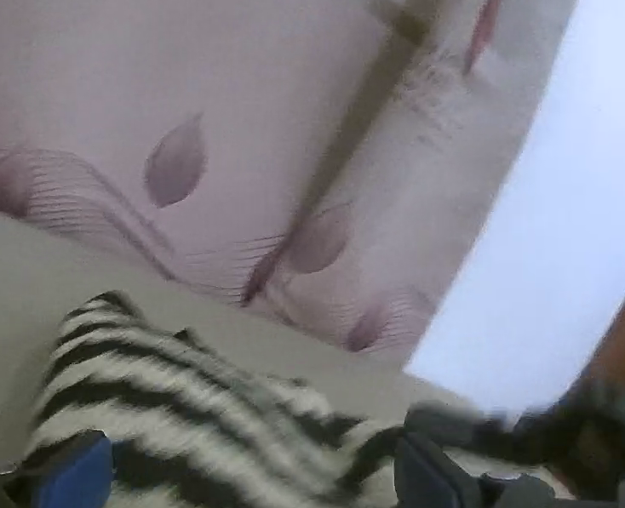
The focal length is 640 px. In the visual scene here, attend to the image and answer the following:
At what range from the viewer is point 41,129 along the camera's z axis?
1.572 ft

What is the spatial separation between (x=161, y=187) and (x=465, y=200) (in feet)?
1.131

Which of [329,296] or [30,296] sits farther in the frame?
[329,296]

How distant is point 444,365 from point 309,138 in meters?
0.389

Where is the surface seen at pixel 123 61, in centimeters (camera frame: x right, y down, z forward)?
(-15.3, -16.1, 49.2)

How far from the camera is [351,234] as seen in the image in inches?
24.84

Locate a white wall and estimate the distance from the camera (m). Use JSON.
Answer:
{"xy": [609, 108], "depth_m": 0.800}

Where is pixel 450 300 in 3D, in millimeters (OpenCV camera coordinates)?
(174, 58, 789)

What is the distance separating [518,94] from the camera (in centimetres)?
68.9

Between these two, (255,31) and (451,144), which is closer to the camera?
(255,31)

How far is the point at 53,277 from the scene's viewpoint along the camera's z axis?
435mm

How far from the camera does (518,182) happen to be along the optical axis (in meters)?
0.767

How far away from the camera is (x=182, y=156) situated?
0.563 meters

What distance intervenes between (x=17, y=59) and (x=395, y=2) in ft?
1.166

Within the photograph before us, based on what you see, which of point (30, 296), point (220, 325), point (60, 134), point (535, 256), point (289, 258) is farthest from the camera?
point (535, 256)

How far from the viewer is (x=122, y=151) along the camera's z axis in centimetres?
53.1

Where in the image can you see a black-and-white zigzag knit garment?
(234,448)

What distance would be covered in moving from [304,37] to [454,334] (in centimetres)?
44.2

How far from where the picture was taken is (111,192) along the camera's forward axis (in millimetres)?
541
